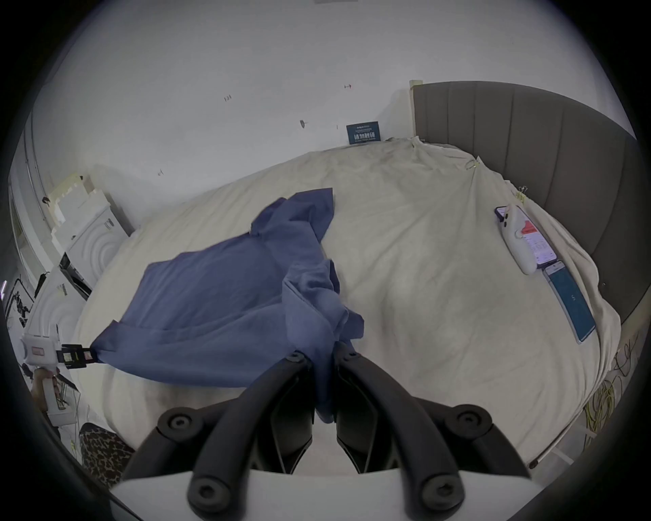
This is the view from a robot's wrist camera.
[INFO] camera range to the point at (406, 124): 837 millimetres
[INFO] distance camera to the point at (262, 105): 742 millimetres
[INFO] less depth (the point at (362, 142) vs the point at (333, 199)): the point at (333, 199)
